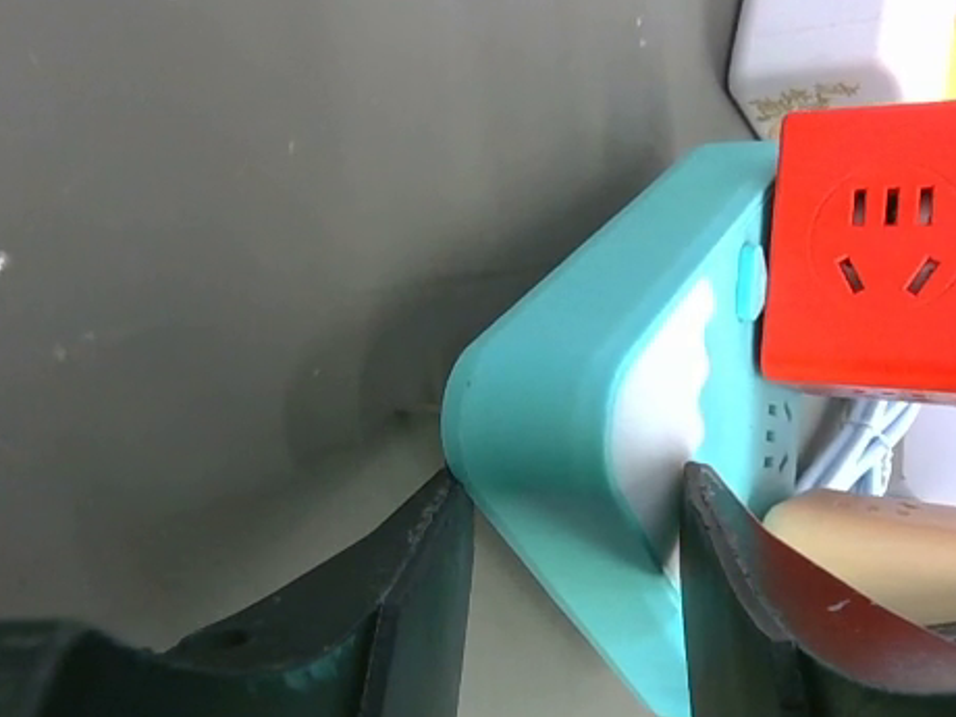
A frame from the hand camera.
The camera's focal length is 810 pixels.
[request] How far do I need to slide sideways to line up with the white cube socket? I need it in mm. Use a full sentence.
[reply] Measured left/right from the fingertips, the white cube socket sits 82 millimetres to the right.
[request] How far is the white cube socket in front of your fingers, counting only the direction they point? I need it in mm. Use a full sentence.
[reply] Counting only the direction the gripper points, the white cube socket is ahead of the jaw tips by 158 millimetres.
